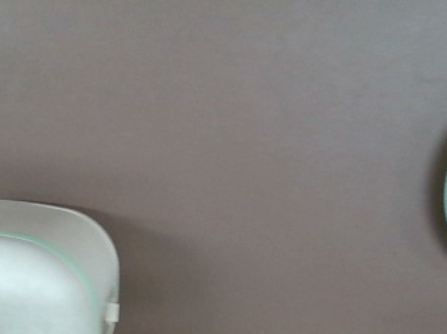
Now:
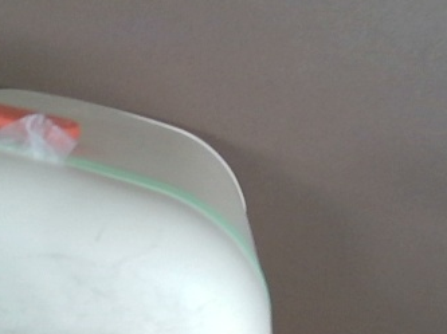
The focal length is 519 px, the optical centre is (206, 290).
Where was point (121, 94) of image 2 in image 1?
[37, 194]
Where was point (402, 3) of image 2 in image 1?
[186, 123]
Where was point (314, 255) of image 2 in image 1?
[174, 278]
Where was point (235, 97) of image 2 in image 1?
[103, 187]
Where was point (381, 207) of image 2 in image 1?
[208, 241]
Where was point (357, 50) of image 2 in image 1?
[168, 152]
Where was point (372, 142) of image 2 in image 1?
[191, 203]
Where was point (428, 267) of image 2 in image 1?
[250, 277]
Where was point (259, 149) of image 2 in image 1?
[124, 216]
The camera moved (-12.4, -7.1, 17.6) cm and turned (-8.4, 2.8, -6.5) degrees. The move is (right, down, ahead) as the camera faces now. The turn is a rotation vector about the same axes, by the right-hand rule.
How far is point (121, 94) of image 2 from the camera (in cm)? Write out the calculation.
Match in image 1: (37, 194)
Lens distortion: small
Corrected for the turn = (37, 194) rotated by (8.4, -2.8, 6.5) degrees = (18, 89)
Disparity in x = 18 - 121 = -103 px
Pixels from centre = 18 - 206 = -188 px
Depth = (focal length * move right - pixels from centre * move ahead) / disparity = (519 * (-12.4) - (-188) * 17.6) / (-103) = (-6435.6 - (-3308.8)) / (-103) = -3126.8 / (-103) = 30.4 cm
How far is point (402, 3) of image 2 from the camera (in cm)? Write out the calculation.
Match in image 1: (186, 123)
Lens distortion: too large to triangulate
Depth ~ 27.5 cm
